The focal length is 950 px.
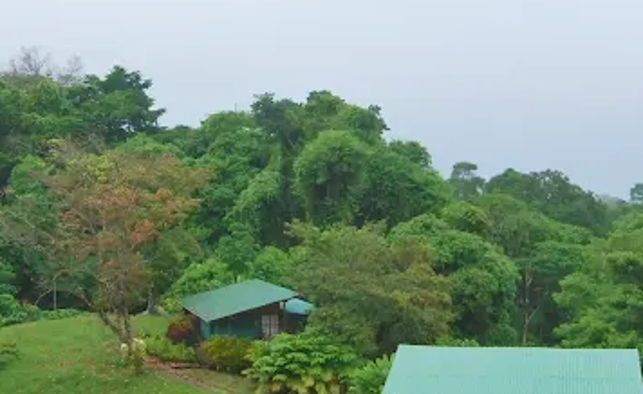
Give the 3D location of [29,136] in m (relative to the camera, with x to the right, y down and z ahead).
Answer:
(-17.92, -3.70, 57.25)

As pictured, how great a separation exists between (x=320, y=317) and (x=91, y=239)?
812 centimetres

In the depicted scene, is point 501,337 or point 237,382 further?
point 501,337

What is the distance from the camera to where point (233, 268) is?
4479 cm

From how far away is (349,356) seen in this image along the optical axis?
30.9m

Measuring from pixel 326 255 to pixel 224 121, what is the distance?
23.4 meters

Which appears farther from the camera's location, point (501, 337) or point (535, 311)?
point (535, 311)

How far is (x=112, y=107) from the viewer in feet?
205

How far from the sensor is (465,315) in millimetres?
38456

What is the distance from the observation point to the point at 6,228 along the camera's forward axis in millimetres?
41462

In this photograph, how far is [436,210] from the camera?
4667 centimetres

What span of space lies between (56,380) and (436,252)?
1545cm

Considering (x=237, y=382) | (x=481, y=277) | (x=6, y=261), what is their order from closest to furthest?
(x=237, y=382) < (x=481, y=277) < (x=6, y=261)

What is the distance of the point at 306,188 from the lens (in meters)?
46.5

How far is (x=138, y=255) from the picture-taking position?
30.8 metres

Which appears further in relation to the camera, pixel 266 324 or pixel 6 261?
pixel 6 261

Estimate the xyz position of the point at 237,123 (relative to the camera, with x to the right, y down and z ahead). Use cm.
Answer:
(-499, -434, 5605)

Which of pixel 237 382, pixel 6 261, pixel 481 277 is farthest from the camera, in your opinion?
pixel 6 261

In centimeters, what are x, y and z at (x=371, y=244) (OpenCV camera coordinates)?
(171, 166, 3337)

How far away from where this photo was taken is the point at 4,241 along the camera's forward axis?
43.2m

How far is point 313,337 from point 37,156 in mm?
29442

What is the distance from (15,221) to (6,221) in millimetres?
1756

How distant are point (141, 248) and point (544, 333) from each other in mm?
27879
